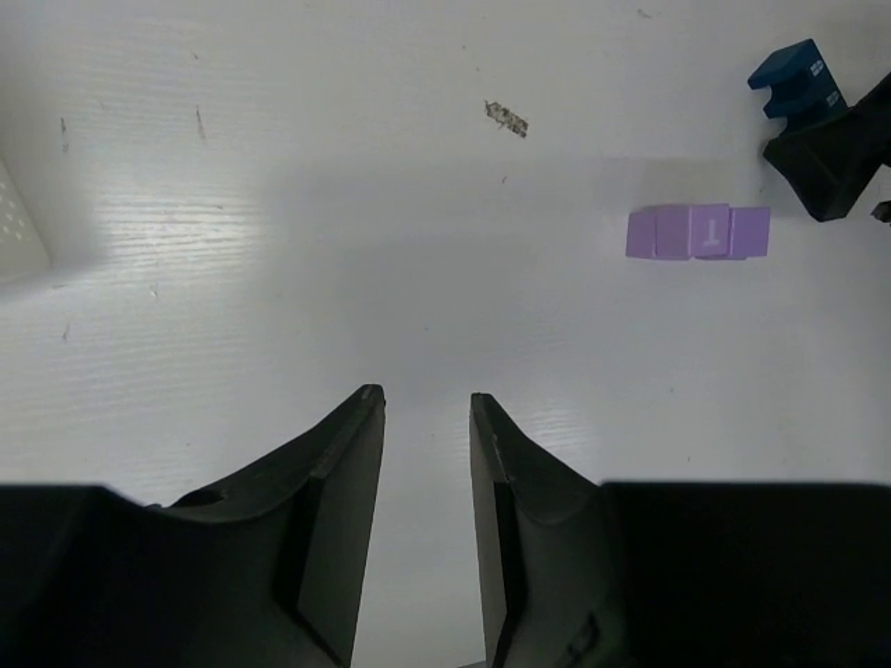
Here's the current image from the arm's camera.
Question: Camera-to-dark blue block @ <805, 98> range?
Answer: The estimated depth of the dark blue block @ <805, 98> from the camera is 35.9 cm.

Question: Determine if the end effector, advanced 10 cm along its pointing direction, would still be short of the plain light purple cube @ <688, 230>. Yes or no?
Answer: yes

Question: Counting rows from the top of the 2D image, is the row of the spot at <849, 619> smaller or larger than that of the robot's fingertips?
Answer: The row number is larger for the spot at <849, 619>.

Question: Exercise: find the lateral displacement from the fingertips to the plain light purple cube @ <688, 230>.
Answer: The left/right displacement of the plain light purple cube @ <688, 230> relative to the tool tip is 14.6 cm right.

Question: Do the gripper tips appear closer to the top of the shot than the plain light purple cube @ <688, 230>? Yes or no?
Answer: No.

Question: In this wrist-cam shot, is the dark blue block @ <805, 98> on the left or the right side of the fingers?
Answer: Relative to the gripper, the dark blue block @ <805, 98> is on the right.

